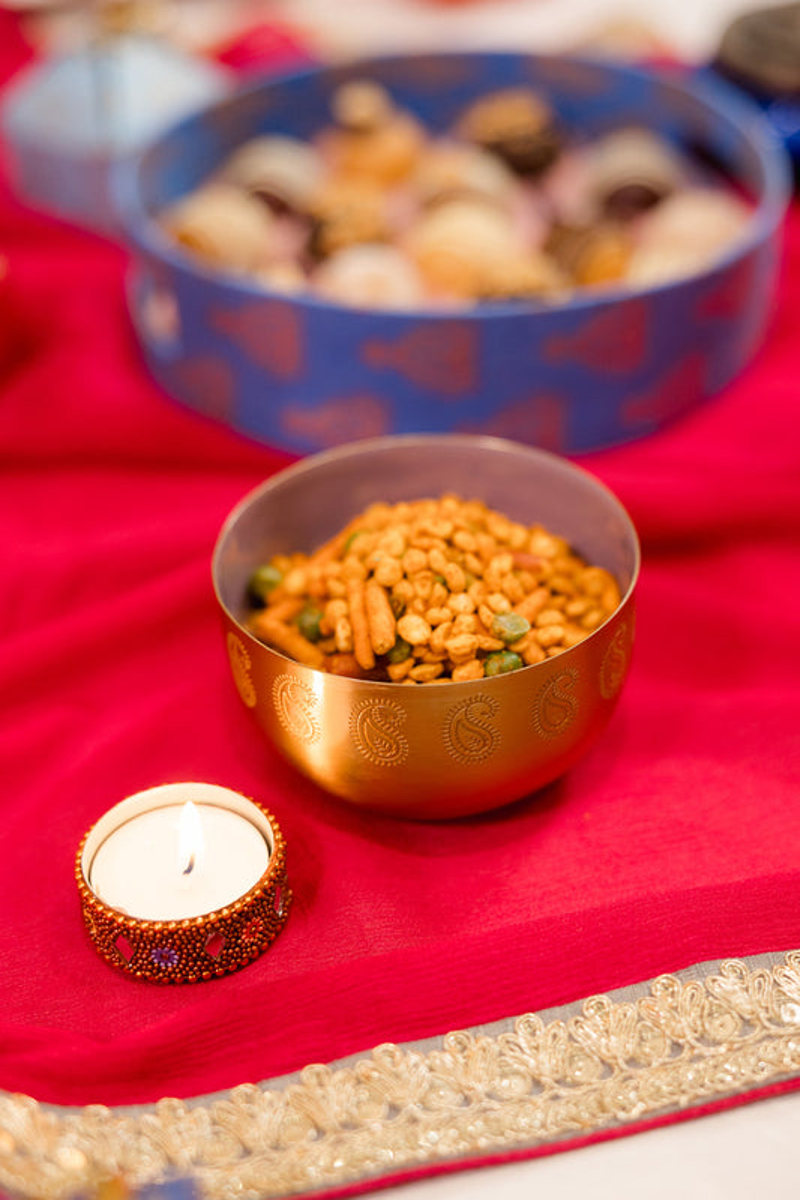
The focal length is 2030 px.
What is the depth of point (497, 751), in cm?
48.8
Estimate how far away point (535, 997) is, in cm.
47.7
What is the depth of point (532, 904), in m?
0.501
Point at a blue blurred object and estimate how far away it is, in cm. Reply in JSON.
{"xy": [457, 350], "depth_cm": 62.6}
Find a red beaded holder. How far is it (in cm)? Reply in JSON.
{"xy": [192, 933], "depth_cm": 46.9}
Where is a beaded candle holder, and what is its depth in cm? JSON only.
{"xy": [183, 883], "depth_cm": 47.9}
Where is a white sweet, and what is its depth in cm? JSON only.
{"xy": [369, 278], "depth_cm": 67.8}
